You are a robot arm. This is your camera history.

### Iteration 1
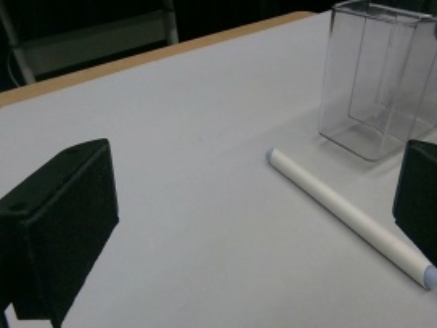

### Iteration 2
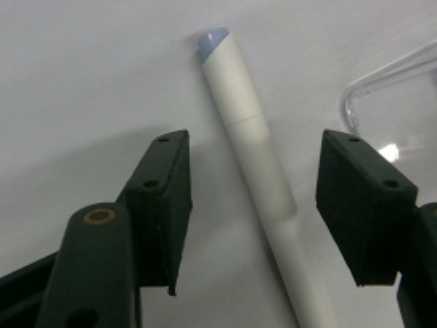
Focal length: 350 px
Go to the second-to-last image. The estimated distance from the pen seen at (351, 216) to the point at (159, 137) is 18.7 cm.

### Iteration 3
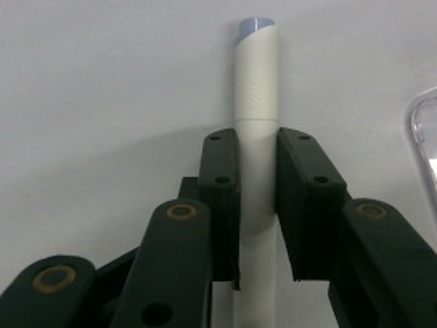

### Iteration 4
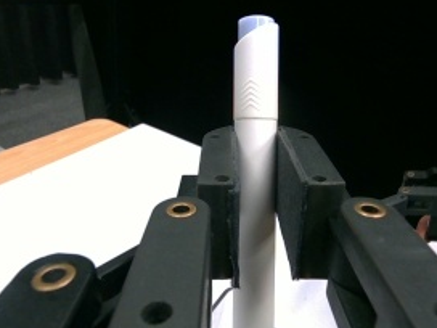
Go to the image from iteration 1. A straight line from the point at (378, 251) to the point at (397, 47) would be 12.7 cm long.
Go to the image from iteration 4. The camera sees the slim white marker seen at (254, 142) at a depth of 12.7 cm.
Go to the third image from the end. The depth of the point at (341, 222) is 8.9 cm.
